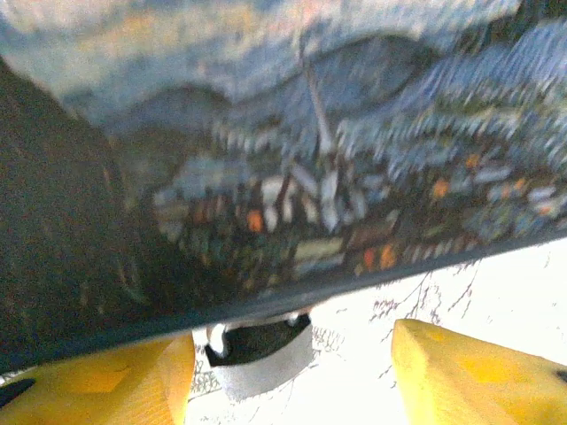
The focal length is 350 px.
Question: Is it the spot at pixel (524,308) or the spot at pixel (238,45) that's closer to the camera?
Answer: The spot at pixel (238,45)

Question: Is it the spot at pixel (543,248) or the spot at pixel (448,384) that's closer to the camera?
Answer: The spot at pixel (448,384)

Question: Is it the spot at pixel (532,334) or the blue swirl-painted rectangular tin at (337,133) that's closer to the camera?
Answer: The blue swirl-painted rectangular tin at (337,133)

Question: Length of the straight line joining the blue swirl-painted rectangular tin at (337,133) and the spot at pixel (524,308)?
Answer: 146 millimetres

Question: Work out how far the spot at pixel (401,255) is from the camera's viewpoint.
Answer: 61 millimetres

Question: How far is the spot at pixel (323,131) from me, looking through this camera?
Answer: 61 millimetres

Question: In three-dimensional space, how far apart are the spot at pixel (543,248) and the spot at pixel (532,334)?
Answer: 40 millimetres

